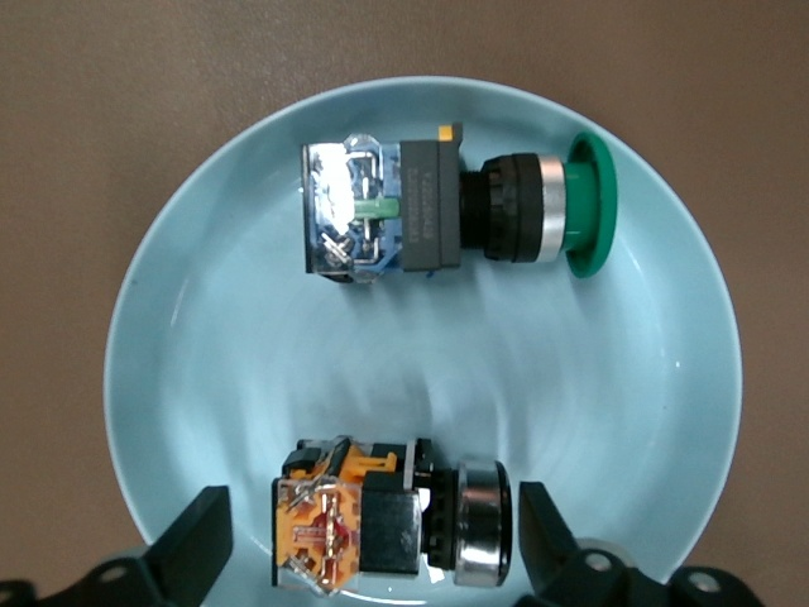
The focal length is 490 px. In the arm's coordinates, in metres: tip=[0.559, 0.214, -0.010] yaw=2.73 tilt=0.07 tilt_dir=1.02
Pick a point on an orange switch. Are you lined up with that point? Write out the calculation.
Orange switch: at (379, 519)
Going straight down, the gripper lands at: (377, 494)
Error right in the picture ≈ 0.004 m
Error up in the picture ≈ 0.009 m (measured in the arm's xy plane; from this camera angle, the point appears below the landing spot)
Picture right, in the arm's axes = (cos(yaw), sin(yaw)) = (cos(2.73), sin(2.73)) = (-0.916, 0.400)
Picture up, in the arm's axes = (-sin(yaw), cos(yaw)) = (-0.400, -0.916)
Move = error right * picture right + error up * picture up = 0.004 * (-0.916, 0.400) + 0.009 * (-0.400, -0.916) = (-0.007, -0.007) m
Target = tip + move = (0.559, 0.214) + (-0.007, -0.007) = (0.552, 0.207) m
Distance to move = sqrt((-0.007)^2 + (-0.007)^2) = 0.010 m
Lined up (within 0.02 m)? 0.010 < 0.02, so yes
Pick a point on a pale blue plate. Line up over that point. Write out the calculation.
Pale blue plate: at (190, 304)
Going straight down, the gripper lands at: (377, 494)
Error right in the picture ≈ -0.056 m
Error up in the picture ≈ 0.066 m
Picture right, in the arm's axes = (cos(yaw), sin(yaw)) = (cos(2.73), sin(2.73)) = (-0.916, 0.400)
Picture up, in the arm's axes = (-sin(yaw), cos(yaw)) = (-0.400, -0.916)
Move = error right * picture right + error up * picture up = -0.056 * (-0.916, 0.400) + 0.066 * (-0.400, -0.916) = (0.025, -0.083) m
Target = tip + move = (0.559, 0.214) + (0.025, -0.083) = (0.584, 0.131) m
Distance to move = sqrt(0.025^2 + (-0.083)^2) = 0.087 m
Lined up before the move (within 0.02 m)? 0.087 >= 0.02, so no
